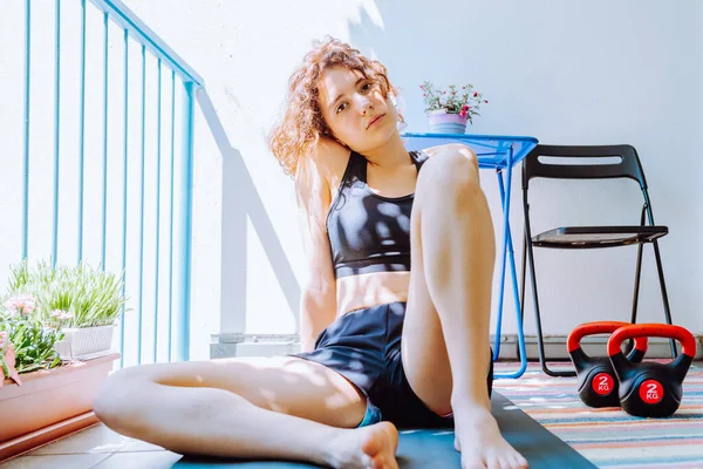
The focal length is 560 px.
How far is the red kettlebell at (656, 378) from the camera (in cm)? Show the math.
Edge pixels: (651, 323), (651, 417)
Real size ≈ 23.6 cm
Apparent size = 417 - 323 = 94 px
Depth = focal length * real size / apparent size = 560 * 23.6 / 94 = 140.6 cm
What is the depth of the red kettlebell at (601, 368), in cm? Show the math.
Edge pixels: (606, 320), (606, 407)
Real size ≈ 23.5 cm
Apparent size = 407 - 320 = 87 px
Depth = focal length * real size / apparent size = 560 * 23.5 / 87 = 151.3 cm
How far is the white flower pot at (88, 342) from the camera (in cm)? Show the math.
Edge pixels: (55, 346), (112, 341)
Real size ≈ 13.4 cm
Apparent size = sqrt((112 - 55)^2 + (346 - 341)^2) = 57 px
Depth = focal length * real size / apparent size = 560 * 13.4 / 57 = 131.6 cm
